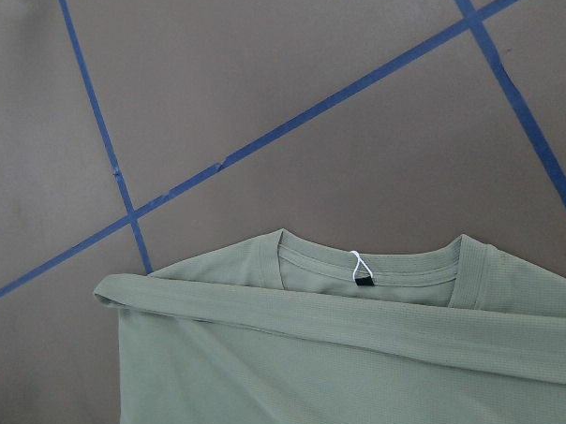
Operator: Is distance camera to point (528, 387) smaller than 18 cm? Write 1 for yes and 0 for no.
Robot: 0
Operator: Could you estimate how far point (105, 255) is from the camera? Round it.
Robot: About 50 cm.
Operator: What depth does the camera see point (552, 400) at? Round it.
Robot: It's roughly 32 cm from the lens.
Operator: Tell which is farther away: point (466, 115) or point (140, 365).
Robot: Farther: point (140, 365)
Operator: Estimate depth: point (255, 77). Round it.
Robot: That's 43 cm.
